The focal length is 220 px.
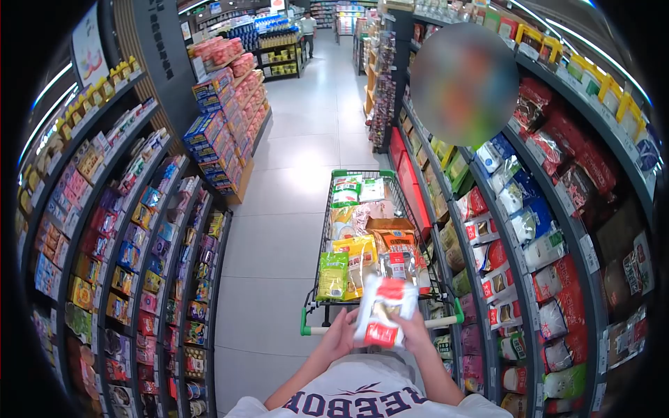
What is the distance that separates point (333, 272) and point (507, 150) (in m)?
0.868

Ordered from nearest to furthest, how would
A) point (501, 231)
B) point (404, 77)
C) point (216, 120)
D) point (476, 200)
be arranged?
point (501, 231), point (476, 200), point (216, 120), point (404, 77)

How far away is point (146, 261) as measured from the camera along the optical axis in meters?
0.782

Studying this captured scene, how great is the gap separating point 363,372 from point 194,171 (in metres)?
1.785

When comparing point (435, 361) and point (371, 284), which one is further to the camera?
point (371, 284)

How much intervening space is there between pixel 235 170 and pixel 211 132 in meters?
0.496

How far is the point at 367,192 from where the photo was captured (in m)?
1.089

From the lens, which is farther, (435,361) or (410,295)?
(410,295)

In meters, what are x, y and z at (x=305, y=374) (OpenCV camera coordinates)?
(-0.085, 0.357, 0.392)

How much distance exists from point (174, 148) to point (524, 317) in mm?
2358

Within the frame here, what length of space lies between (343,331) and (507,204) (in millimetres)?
719

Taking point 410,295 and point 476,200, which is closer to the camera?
point 410,295

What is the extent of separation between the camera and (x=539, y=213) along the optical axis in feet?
1.675

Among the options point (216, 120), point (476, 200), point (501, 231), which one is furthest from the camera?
point (216, 120)

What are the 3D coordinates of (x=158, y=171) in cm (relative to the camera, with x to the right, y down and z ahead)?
(-121.9, -31.4, 100.4)

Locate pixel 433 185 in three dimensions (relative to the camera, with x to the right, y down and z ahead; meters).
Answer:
(0.630, -0.226, 1.371)

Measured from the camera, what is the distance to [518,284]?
53.6 cm

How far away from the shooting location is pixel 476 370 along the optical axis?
725mm

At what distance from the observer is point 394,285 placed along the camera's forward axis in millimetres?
581

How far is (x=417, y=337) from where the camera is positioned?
1.329 ft

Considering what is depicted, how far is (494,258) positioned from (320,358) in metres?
0.858

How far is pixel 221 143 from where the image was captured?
4.822 ft

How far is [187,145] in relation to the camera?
123.7 cm
